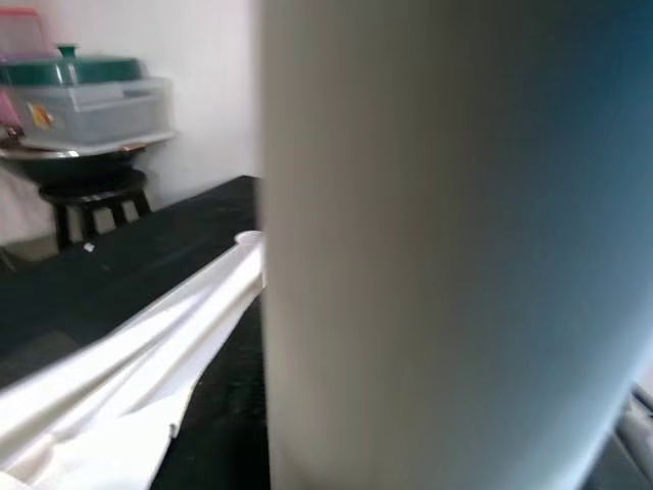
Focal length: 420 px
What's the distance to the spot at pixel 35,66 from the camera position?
77.1 cm
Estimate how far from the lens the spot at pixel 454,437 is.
6.4 cm
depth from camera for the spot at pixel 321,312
6.1 cm
